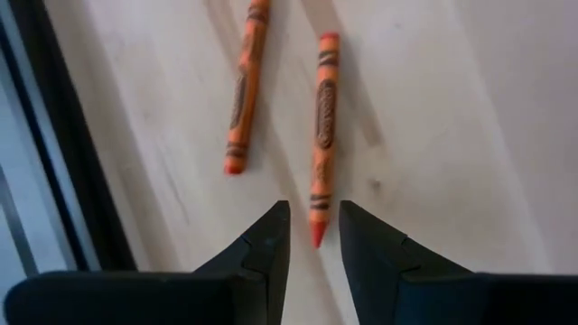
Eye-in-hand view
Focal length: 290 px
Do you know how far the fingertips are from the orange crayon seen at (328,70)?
60mm
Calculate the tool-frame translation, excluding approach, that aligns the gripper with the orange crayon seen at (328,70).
right by 5mm, then up by 51mm
